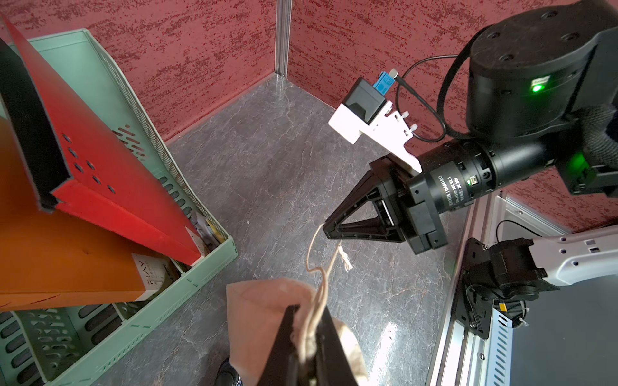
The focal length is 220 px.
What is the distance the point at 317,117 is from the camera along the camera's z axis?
67.6 centimetres

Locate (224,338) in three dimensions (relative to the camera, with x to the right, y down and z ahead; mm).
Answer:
(-136, 229, 360)

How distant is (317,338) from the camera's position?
0.250 feet

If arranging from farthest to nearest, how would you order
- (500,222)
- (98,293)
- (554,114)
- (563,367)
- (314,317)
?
(500,222)
(563,367)
(98,293)
(554,114)
(314,317)

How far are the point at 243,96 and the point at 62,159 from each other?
23.09 inches

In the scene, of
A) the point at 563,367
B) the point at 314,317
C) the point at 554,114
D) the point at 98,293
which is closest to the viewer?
the point at 314,317

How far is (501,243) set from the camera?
405 mm

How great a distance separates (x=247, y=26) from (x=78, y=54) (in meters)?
0.429

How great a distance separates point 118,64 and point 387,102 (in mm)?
482

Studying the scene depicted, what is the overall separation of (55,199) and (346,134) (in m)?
0.207

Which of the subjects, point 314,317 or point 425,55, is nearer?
point 314,317

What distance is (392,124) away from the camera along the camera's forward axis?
200 millimetres

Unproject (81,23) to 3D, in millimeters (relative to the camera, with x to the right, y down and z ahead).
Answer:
(-340, -238, 327)

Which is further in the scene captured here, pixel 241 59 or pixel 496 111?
pixel 241 59

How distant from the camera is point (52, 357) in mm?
277

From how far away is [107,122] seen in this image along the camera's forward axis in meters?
0.346

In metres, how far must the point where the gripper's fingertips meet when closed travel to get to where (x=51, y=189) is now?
0.166

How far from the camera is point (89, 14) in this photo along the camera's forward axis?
32.9 cm

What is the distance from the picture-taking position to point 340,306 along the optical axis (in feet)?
1.359

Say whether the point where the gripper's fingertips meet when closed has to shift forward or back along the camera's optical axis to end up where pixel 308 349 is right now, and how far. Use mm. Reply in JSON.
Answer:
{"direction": "back", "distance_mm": 24}

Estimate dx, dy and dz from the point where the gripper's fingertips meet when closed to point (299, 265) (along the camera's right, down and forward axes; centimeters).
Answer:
(-1.5, 8.9, 34.5)

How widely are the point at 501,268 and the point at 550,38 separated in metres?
0.389

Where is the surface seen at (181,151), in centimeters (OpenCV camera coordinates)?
(-30.6, -9.1, 53.0)

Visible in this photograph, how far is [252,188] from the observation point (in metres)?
0.511

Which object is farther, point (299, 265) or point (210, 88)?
point (210, 88)

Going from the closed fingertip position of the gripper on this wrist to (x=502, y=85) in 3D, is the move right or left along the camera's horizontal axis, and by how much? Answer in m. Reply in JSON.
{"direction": "right", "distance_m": 0.121}

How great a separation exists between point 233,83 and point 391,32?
45.7cm
